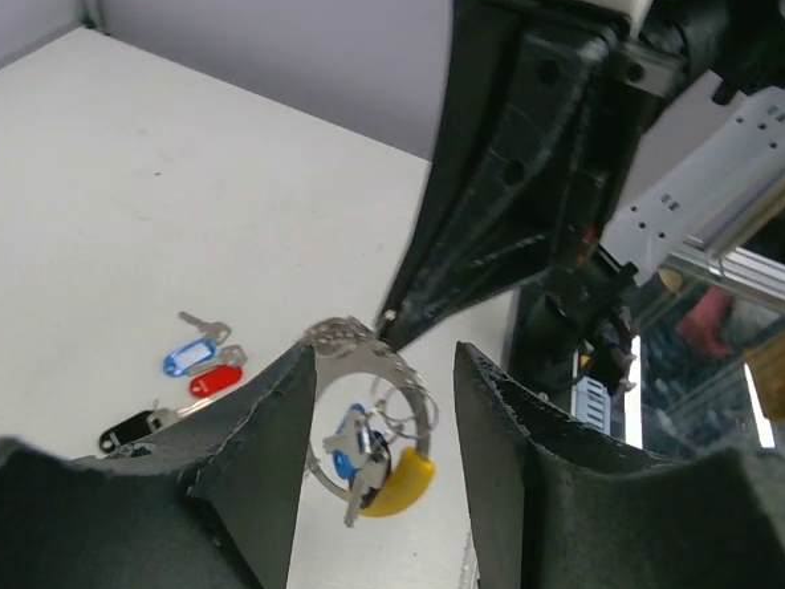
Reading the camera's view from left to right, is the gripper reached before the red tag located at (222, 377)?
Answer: no
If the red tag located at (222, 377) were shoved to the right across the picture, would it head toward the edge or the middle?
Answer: the middle
